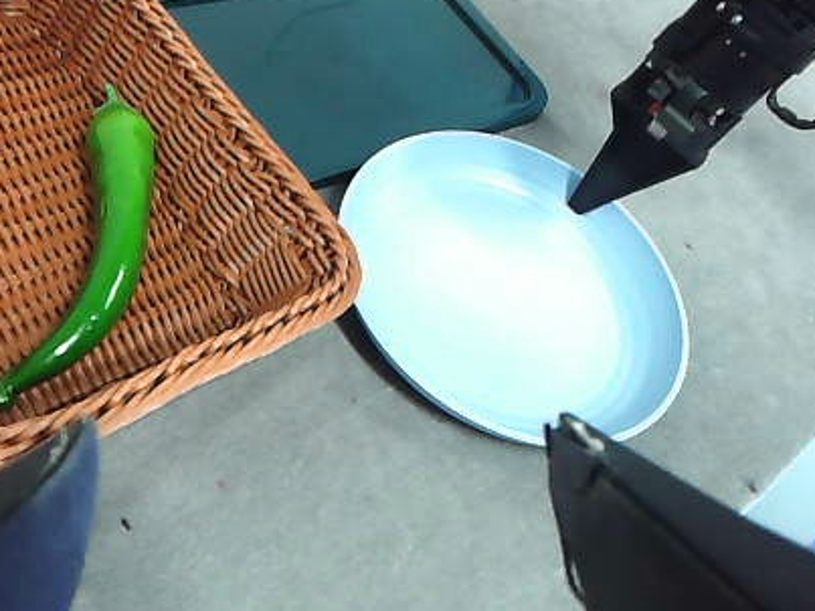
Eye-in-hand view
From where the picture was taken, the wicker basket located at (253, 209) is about 43 cm away.
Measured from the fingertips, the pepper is 30 cm away.
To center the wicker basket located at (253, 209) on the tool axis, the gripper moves 4 cm left and 6 cm down.
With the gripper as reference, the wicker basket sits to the left.
